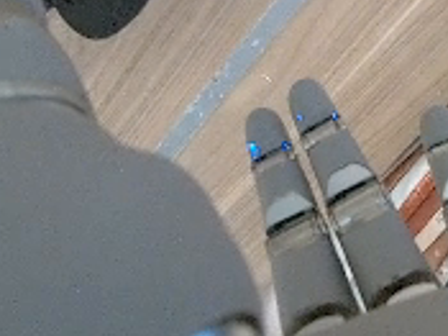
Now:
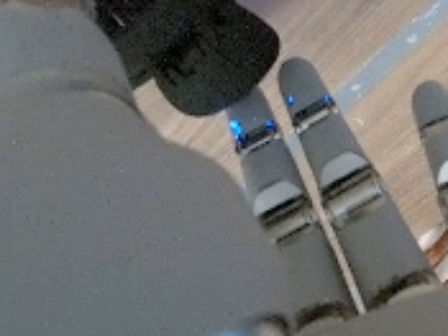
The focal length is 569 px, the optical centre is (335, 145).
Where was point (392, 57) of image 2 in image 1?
[285, 12]
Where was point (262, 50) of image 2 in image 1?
out of view
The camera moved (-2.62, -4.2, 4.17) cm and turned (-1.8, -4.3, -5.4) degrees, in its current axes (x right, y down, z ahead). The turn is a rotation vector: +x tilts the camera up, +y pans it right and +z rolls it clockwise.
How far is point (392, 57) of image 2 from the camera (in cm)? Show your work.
Same point in image 1: (285, 12)
Lens distortion: small, but non-square pixels can throw off triangulation
Depth by eye ~ 28.7 cm
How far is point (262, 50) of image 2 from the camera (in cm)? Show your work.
Same point in image 1: out of view, so can't triangulate
Depth by eye ~ 16.0 cm
